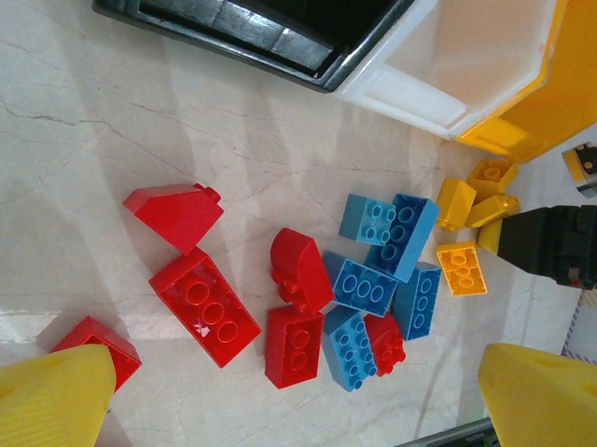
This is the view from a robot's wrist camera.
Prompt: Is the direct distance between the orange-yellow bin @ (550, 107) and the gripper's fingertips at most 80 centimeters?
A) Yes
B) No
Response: A

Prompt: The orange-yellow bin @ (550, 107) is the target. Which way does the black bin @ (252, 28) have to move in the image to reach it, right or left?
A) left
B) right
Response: B

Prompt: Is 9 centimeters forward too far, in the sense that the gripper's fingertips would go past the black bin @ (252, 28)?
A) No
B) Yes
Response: A

